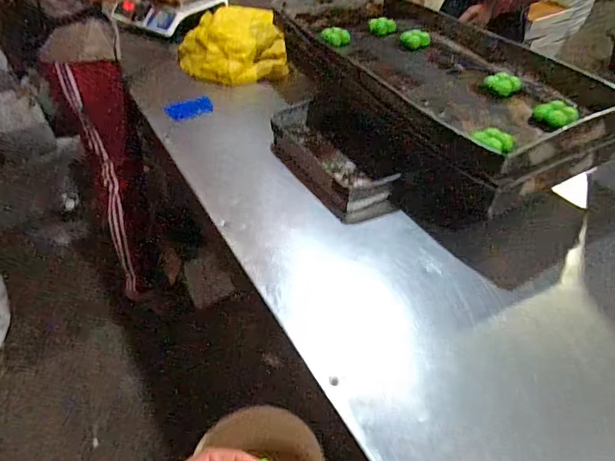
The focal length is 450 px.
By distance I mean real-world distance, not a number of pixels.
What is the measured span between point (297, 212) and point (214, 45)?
0.764 meters

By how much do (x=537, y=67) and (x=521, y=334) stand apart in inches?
28.13

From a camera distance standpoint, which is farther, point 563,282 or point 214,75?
point 214,75

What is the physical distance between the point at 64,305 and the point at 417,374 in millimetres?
1637

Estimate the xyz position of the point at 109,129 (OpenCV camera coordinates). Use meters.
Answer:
(-0.671, -0.341, 1.516)

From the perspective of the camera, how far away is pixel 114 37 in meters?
1.416

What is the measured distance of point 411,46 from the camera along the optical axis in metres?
1.211

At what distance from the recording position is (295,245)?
0.876m

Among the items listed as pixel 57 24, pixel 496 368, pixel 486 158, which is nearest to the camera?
pixel 496 368

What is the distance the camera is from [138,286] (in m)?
1.684

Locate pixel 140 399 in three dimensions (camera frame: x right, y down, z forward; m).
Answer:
(-0.599, 0.605, 1.599)

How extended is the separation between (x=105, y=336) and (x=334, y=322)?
1369 mm

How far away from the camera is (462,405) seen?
63.8 centimetres

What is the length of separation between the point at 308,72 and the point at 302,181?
1.619 feet

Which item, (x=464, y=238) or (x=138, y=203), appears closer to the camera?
(x=464, y=238)

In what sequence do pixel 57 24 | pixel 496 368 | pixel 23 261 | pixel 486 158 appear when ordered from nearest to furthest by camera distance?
pixel 496 368
pixel 486 158
pixel 57 24
pixel 23 261

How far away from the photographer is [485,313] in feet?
2.462

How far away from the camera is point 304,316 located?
0.757 meters

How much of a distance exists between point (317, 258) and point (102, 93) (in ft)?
3.417

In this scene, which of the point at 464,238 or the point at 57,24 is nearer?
the point at 464,238

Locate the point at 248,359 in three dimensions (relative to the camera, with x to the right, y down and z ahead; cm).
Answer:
(-20.7, 44.8, 155.5)

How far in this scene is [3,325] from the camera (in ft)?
5.890

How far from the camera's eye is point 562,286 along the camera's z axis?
2.625 ft
